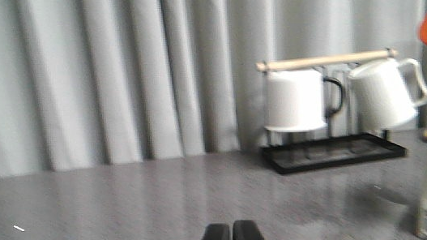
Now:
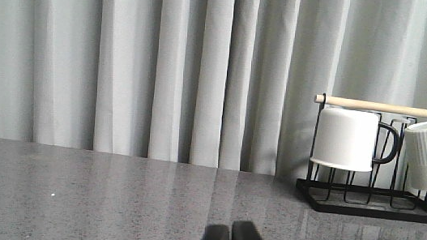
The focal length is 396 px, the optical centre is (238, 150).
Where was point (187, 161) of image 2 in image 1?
[151, 158]
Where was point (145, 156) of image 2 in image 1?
[107, 164]
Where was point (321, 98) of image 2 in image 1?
[262, 67]
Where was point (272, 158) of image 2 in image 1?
[232, 133]
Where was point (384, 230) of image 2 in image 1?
[350, 176]
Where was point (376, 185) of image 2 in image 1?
[334, 134]
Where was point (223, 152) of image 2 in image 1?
[184, 140]
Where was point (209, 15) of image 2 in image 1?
[133, 7]
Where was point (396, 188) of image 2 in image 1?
[354, 132]
